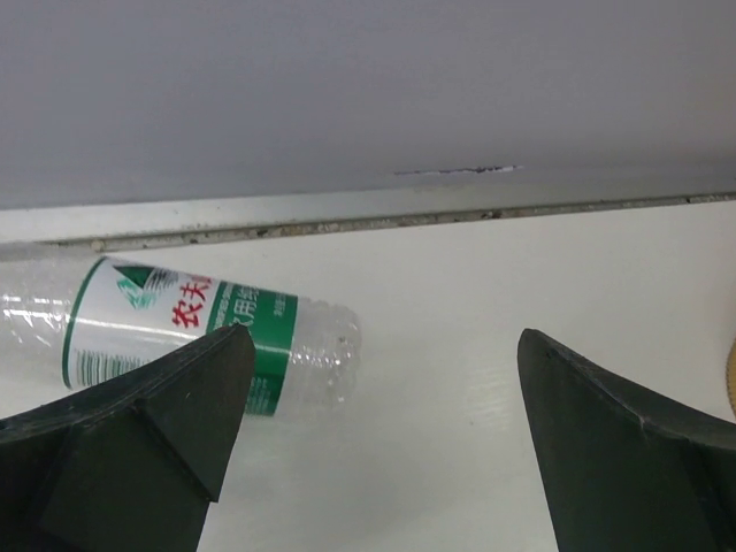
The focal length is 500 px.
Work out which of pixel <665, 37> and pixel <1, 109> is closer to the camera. pixel <1, 109>
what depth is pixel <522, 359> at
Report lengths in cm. 14.0 cm
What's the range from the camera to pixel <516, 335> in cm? 33.5 cm
